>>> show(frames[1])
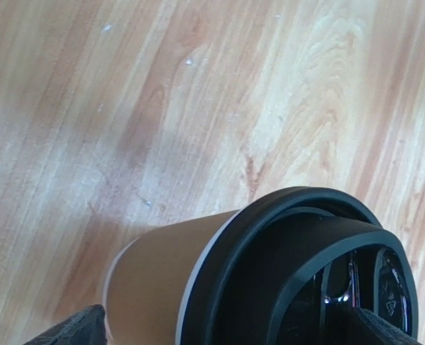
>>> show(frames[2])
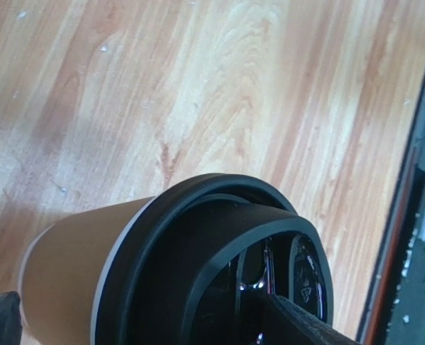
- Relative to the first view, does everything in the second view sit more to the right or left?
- left
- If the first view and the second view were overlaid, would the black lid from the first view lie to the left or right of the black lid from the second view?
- right
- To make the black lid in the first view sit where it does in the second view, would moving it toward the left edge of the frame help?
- yes
